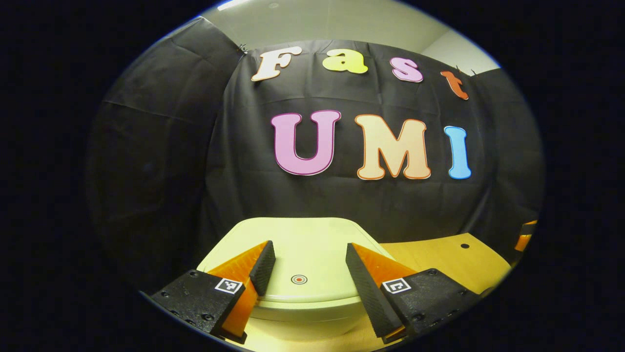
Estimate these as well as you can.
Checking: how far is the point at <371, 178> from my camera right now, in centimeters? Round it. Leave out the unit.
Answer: 60
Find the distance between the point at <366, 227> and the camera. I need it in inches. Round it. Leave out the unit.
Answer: 25
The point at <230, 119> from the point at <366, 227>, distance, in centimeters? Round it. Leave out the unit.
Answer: 89
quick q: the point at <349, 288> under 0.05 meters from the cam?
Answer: No
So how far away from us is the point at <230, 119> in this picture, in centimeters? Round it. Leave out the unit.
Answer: 68
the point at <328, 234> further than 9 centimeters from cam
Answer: Yes
